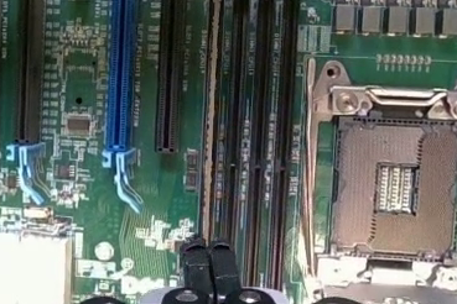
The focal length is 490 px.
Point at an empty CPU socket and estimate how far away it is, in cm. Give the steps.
Location: (393, 179)
Edge pixels: (393, 256), (400, 120)
Size in the image = √((400 − 393)² + (256 − 120)²) = 136 px
Real size ≈ 5.6 cm
Distance from the camera = focal length × real size ÷ size in the image = 490 × 5.6 ÷ 136 = 20.2 cm
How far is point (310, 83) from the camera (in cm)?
19.7
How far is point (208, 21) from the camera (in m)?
0.20
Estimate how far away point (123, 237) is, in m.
0.21
